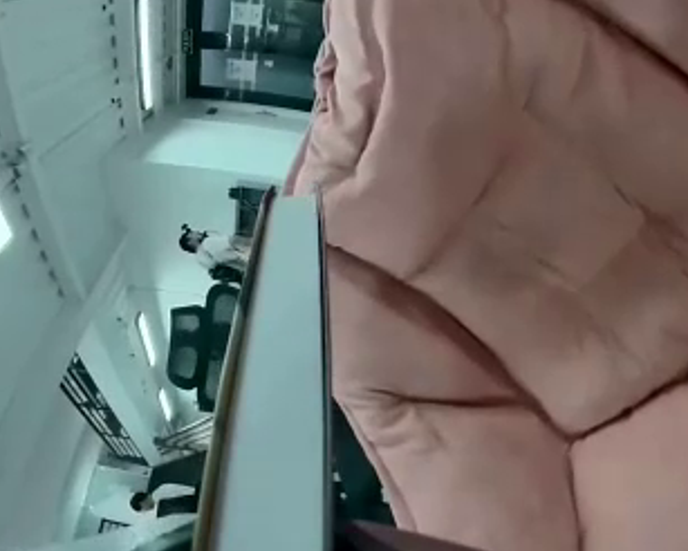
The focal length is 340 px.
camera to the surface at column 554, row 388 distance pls 39.0 cm
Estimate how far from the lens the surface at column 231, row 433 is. 8.4 cm
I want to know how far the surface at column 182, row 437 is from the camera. 457.9 cm
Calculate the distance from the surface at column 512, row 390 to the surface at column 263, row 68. 569.5 cm
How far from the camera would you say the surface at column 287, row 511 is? 7.1 cm
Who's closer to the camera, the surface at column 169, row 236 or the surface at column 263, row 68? The surface at column 169, row 236
